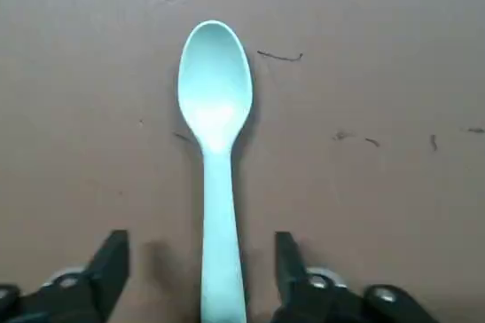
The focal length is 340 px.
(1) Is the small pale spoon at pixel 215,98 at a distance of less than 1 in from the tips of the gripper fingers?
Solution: Nope
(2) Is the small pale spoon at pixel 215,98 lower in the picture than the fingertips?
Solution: Nope
